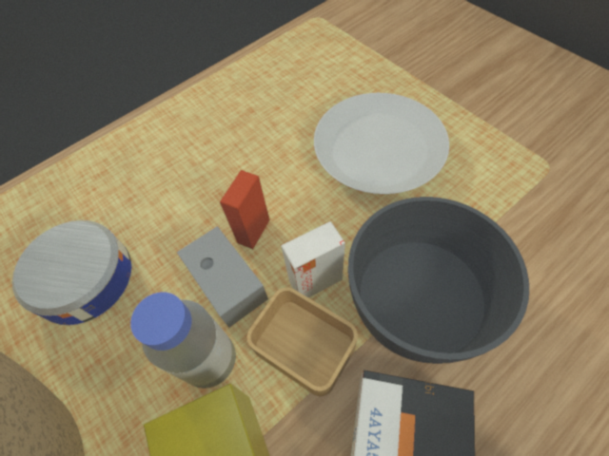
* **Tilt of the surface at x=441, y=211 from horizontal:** 85 degrees
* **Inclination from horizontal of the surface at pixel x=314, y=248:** 0 degrees
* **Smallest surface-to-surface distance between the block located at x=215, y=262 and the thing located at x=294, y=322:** 11mm
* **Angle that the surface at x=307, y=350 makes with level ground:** 0 degrees
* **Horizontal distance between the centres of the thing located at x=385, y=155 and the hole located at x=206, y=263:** 205mm
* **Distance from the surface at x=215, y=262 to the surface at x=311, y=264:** 85mm
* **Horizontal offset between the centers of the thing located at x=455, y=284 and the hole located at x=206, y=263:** 173mm
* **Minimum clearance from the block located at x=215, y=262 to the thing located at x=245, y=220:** 8mm
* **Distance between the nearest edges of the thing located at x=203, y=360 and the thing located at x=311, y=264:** 63mm
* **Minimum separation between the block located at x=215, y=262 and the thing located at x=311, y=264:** 22mm
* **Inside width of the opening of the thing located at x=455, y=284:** 116mm
